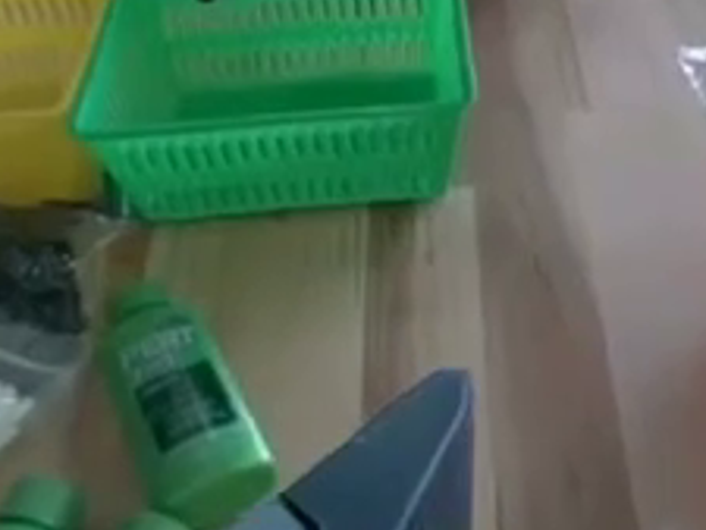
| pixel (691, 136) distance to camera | 431 millimeters. |
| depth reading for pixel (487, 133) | 449 millimeters. |
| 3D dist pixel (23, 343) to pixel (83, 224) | 66 millimeters. |
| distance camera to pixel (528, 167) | 430 millimeters. |
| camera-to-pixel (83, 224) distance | 425 millimeters. |
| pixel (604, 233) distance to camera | 397 millimeters. |
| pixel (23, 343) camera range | 375 millimeters. |
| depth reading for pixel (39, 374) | 367 millimeters. |
